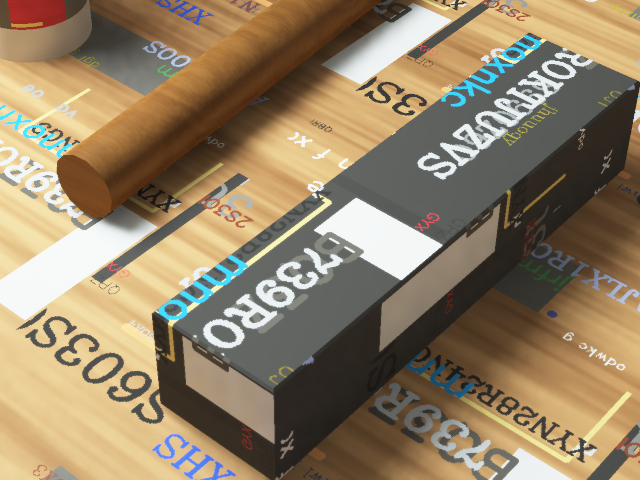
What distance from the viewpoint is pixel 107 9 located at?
1.909 feet

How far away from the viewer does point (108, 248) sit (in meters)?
0.47

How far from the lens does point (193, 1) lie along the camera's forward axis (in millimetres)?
587

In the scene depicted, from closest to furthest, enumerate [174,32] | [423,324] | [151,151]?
[423,324]
[151,151]
[174,32]

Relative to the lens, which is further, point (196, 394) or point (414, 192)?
point (414, 192)

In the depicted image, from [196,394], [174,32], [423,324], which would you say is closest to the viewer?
[196,394]

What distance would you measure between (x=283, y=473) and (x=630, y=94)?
17.9cm

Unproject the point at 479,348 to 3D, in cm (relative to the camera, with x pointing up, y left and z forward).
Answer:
(-3.3, -4.9, 44.1)

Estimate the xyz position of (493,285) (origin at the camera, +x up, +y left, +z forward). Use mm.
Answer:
(-15, -56, 460)

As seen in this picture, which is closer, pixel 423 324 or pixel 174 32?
pixel 423 324

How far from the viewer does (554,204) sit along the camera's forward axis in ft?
1.54

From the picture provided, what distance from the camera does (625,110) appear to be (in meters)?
0.48

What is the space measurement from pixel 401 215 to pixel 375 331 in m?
0.04

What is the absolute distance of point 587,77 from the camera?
1.581 feet

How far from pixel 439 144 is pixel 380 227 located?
4.5 centimetres

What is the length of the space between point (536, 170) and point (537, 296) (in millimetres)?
42

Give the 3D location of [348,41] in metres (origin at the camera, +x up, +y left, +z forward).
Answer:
(0.078, -0.011, 0.566)

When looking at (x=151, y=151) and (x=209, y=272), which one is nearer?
(x=209, y=272)

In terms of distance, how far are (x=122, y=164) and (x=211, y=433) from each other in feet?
0.35

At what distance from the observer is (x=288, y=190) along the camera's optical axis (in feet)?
1.63

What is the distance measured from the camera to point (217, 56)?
513 mm

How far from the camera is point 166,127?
1.600 feet

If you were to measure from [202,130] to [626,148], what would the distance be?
148 mm
